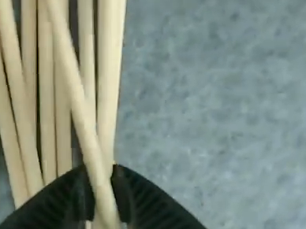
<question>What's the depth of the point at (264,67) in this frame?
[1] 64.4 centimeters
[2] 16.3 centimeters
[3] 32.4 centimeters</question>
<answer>2</answer>
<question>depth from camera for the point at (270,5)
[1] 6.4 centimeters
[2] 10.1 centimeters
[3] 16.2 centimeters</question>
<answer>3</answer>
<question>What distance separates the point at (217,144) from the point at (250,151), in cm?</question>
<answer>1.6 centimeters</answer>
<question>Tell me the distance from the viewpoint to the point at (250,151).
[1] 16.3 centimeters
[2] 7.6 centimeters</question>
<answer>1</answer>
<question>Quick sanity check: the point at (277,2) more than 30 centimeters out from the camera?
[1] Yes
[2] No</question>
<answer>2</answer>
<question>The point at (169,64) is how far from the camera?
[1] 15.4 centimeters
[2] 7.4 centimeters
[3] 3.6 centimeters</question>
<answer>1</answer>
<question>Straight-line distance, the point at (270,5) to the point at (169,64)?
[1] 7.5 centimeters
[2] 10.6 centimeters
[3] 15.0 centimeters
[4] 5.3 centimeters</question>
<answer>4</answer>
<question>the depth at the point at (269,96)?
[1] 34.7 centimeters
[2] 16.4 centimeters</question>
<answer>2</answer>
